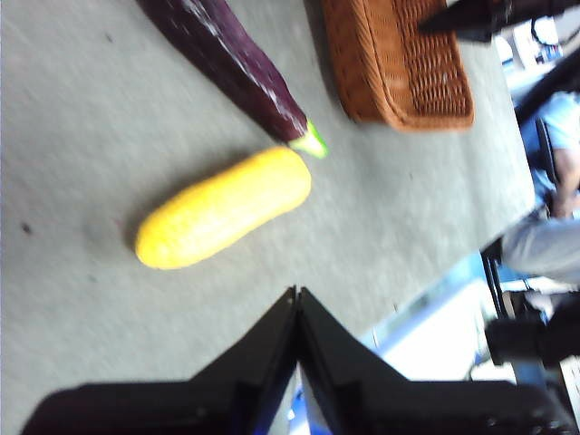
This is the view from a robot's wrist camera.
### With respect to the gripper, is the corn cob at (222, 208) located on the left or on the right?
left

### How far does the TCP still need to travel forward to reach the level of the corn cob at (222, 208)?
about 11.1 cm

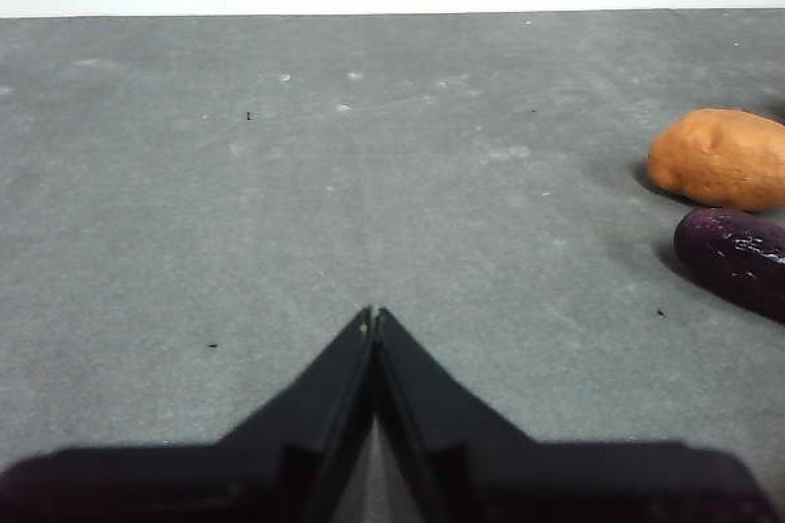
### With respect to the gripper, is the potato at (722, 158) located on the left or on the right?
right

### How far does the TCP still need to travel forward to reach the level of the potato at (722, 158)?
about 22.5 cm

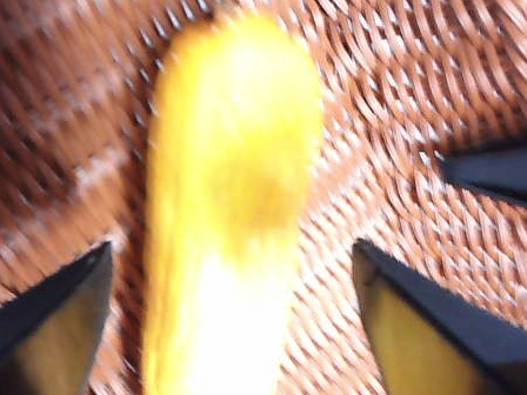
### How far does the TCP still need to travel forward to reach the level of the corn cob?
about 3.8 cm

